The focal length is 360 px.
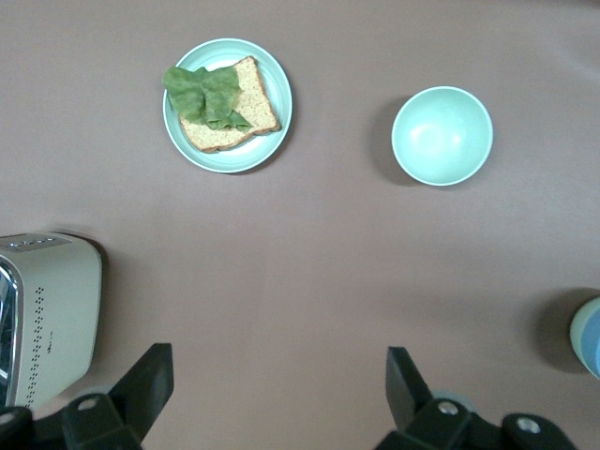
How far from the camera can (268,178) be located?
0.575 meters

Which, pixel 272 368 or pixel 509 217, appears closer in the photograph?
pixel 509 217

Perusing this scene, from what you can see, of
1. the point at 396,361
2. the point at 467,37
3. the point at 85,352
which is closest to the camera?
the point at 396,361

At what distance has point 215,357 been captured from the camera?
60.9cm

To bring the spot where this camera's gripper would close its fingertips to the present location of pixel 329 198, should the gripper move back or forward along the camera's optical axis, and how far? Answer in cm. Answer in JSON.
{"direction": "forward", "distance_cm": 40.6}

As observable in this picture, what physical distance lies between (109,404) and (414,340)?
1.785 ft

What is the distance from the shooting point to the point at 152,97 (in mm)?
578

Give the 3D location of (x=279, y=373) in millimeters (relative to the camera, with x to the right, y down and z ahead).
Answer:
(-38, 240, 602)

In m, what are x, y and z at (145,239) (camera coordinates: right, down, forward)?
(-0.260, 0.017, 0.600)

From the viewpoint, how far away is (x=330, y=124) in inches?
22.04

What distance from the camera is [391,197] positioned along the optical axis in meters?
0.563

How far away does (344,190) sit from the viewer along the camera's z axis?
567 mm

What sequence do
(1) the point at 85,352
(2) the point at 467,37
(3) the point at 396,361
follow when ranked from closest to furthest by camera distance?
(3) the point at 396,361, (2) the point at 467,37, (1) the point at 85,352

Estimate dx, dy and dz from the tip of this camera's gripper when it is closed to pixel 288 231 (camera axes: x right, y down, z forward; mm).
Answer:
(-13, -59, 416)

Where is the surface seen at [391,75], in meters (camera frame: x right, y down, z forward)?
(0.134, -0.232, 0.546)

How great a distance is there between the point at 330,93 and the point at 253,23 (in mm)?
160

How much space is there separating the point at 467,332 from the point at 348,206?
0.274m

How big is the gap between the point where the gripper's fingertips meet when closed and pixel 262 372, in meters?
0.478

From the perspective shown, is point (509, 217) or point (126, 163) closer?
point (509, 217)

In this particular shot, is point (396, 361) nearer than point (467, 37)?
Yes

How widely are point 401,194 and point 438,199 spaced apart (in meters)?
0.056

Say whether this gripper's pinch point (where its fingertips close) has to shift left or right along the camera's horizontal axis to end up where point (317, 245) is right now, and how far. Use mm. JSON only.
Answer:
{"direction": "right", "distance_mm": 33}

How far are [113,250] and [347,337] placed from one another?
414mm

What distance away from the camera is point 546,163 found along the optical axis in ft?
1.771

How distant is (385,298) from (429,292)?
0.069 meters

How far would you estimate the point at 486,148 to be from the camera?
19.28 inches

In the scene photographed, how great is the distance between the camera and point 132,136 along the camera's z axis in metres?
0.586
